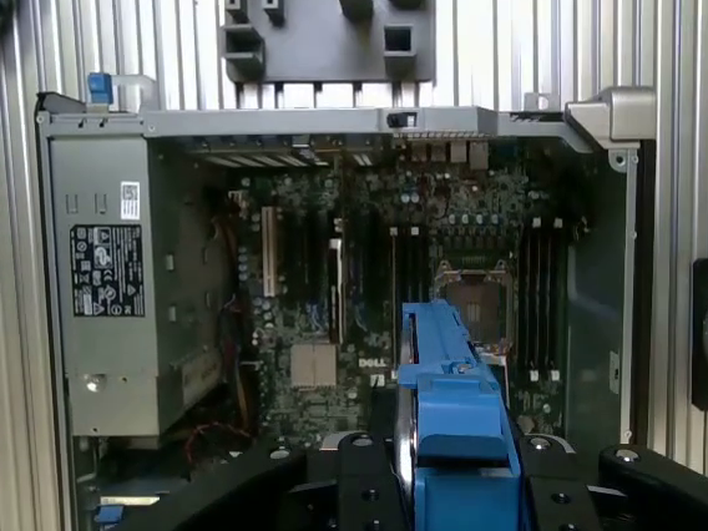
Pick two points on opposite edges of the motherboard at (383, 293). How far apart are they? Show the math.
Physical span ≈ 31.1 cm
Edge pixels: (249, 301), (565, 283)
Span in the image = √((565 - 249)² + (301 - 283)²) = 317 px
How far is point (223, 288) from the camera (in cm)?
45.7
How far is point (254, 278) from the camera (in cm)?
47.9
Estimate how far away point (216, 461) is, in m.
0.43
